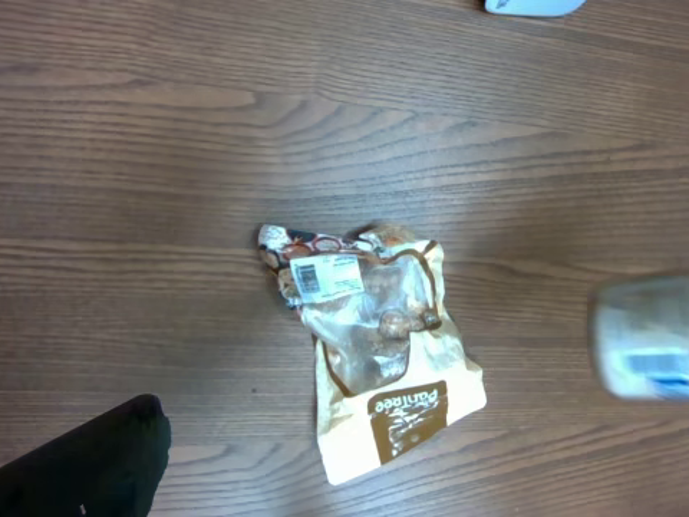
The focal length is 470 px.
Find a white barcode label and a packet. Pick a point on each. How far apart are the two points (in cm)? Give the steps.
White barcode label: at (325, 273), depth ≈ 34.6 cm
Packet: at (398, 378), depth ≈ 36.9 cm
Offset in the image plane ≈ 9.9 cm
Depth offset = 36.9 - 34.6 = 2.3 cm
Straight-line distance = √(offset in the image plane² + depth offset²) = √(9.9² + 2.3²) = 10.2 cm
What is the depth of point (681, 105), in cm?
46.0
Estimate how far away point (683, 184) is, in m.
0.469
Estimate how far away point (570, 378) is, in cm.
45.6
